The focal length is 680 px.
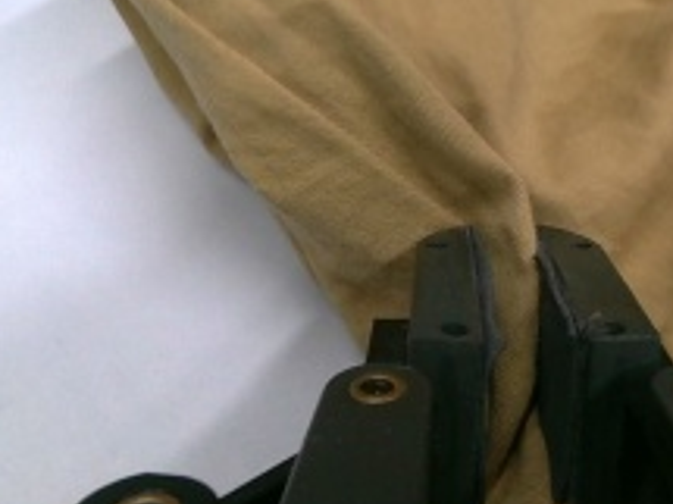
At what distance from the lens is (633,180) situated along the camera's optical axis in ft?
0.414

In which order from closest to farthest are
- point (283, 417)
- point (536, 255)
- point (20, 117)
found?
point (536, 255)
point (283, 417)
point (20, 117)

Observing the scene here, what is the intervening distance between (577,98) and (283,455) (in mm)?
92

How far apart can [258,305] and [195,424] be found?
0.074ft

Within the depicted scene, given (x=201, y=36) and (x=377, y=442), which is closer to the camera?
(x=377, y=442)

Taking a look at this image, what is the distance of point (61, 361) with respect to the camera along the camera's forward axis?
4.68 inches

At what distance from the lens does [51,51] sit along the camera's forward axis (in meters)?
0.146

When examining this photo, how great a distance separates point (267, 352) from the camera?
0.393ft

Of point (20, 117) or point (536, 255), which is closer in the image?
point (536, 255)

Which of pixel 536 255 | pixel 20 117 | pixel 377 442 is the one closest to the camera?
pixel 377 442

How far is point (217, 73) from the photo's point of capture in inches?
3.96

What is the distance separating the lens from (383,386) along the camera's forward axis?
7.4cm

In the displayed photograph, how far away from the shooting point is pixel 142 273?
0.126 metres

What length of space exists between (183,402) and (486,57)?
8.3cm

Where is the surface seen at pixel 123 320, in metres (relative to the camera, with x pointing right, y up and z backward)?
(-0.035, -0.012, -0.122)

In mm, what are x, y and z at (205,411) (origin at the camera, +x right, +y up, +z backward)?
(-21, -26, -115)

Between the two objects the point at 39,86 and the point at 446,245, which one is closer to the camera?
the point at 446,245

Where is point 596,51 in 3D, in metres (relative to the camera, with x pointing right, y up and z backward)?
(0.058, 0.045, -0.146)

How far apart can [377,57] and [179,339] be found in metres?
0.058

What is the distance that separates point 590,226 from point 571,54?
0.047m

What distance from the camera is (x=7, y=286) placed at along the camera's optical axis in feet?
0.409

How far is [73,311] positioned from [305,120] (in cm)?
5.4

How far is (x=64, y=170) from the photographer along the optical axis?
0.135 meters
